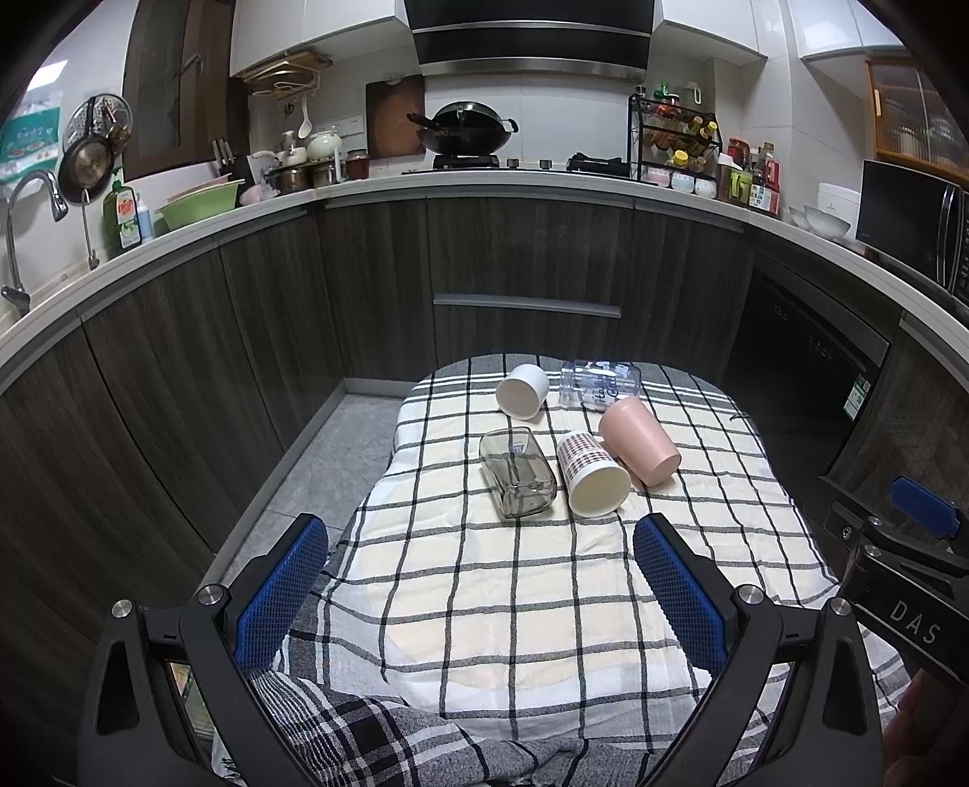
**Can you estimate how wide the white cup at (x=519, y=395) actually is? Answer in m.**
0.084 metres

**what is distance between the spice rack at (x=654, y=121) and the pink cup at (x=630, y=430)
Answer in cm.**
128.2 centimetres

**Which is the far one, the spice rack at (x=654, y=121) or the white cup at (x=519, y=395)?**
the spice rack

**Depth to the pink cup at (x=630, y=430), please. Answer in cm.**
44.6 centimetres

